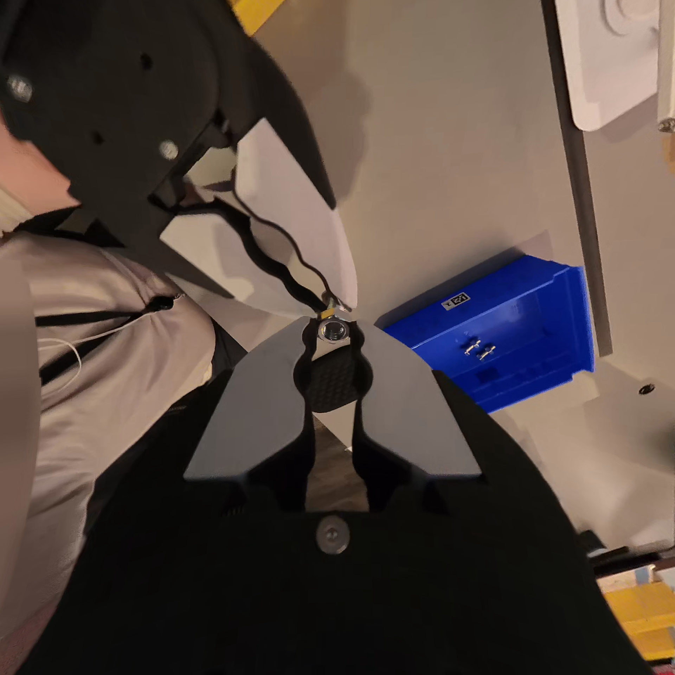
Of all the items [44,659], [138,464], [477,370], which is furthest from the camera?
[477,370]

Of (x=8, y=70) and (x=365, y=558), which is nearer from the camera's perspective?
(x=365, y=558)

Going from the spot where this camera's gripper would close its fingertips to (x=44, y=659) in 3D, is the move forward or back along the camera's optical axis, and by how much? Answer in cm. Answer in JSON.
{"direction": "back", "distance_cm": 10.5}

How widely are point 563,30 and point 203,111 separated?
17.95 inches

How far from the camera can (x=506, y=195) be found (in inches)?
16.16

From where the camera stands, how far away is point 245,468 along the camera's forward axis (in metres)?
0.065

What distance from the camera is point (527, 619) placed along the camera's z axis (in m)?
0.041

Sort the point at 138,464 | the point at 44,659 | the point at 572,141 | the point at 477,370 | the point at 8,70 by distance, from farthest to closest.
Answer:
the point at 477,370, the point at 572,141, the point at 8,70, the point at 138,464, the point at 44,659

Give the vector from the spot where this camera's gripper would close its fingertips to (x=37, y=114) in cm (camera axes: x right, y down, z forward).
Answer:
(-9.6, -6.7, -5.3)

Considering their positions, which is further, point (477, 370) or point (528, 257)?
point (477, 370)

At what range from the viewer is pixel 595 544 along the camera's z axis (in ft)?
3.484

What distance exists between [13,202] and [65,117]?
1.023 ft

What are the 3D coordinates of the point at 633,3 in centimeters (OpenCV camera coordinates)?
(31.5, -35.6, 30.2)

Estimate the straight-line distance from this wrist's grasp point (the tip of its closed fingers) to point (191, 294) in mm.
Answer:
412

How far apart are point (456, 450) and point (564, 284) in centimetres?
46.8

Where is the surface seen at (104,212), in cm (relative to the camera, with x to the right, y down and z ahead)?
(-9.3, -5.0, 11.3)

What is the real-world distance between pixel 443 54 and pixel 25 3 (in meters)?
0.398

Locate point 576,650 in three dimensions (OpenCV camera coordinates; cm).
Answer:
(3.2, 4.3, 3.8)

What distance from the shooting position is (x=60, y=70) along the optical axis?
0.087m

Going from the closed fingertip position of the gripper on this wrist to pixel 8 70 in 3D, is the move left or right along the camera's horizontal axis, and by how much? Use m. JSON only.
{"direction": "left", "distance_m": 0.099}

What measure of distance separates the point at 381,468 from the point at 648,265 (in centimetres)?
67.7

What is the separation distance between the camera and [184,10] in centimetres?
8.2

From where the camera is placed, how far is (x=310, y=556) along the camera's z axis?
0.156 feet

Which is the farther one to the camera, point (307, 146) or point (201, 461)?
point (307, 146)

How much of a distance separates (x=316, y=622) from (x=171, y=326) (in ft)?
1.821

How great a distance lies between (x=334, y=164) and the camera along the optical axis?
0.380 m

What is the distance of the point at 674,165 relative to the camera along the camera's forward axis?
27.9cm
